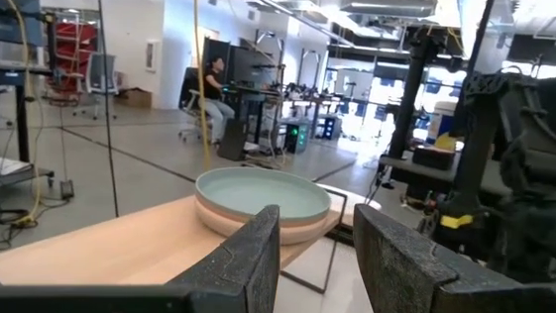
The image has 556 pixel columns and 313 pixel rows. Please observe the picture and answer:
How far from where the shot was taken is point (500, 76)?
524 millimetres

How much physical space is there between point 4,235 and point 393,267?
2.588 metres

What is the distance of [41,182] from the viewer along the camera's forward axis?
273.9 centimetres

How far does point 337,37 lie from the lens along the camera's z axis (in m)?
4.925

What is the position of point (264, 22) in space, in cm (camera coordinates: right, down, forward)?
(-22.0, -217.0, 525.5)

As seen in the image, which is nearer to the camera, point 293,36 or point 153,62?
point 293,36

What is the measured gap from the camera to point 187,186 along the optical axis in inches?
119.28

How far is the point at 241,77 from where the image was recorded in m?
4.142

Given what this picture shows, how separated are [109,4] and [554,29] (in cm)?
669.7

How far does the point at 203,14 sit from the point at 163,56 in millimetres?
1099

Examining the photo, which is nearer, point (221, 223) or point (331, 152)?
point (221, 223)

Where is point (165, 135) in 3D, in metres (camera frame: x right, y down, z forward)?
(-1.677, -0.315, 4.835)

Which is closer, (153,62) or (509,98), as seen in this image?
(509,98)

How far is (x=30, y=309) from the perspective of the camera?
0.035 m

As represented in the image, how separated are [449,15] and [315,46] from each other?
191.7 centimetres

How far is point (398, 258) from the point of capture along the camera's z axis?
2.73 inches

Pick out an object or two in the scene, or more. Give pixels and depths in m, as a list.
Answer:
- teal plate (262,192): 0.493 m

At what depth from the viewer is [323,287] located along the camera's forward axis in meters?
0.570
